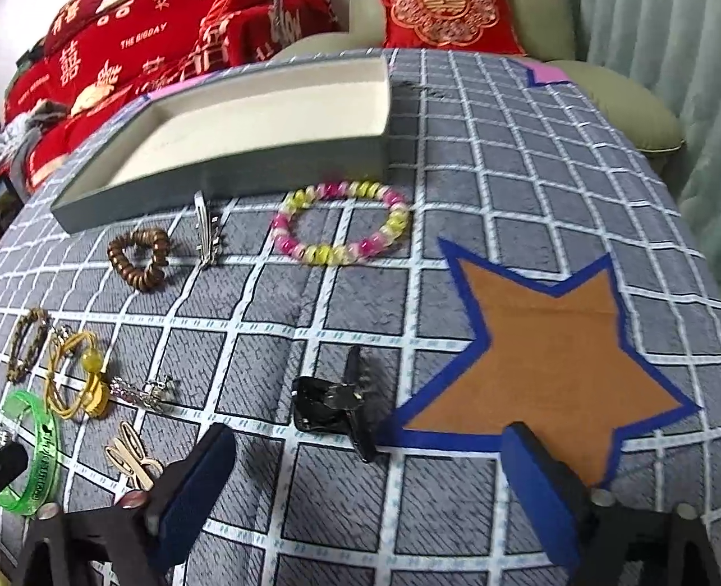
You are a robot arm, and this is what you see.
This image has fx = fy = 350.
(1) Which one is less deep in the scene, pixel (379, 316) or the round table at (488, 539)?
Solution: The round table at (488, 539).
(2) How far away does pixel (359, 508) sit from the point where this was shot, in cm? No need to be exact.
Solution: Roughly 10 centimeters.
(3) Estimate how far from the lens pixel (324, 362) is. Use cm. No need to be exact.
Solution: Roughly 14 centimeters.
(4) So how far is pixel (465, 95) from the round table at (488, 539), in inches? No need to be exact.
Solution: Roughly 14 inches.
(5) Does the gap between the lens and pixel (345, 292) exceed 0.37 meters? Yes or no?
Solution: No.
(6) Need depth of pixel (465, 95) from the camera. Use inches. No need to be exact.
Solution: Roughly 12 inches.
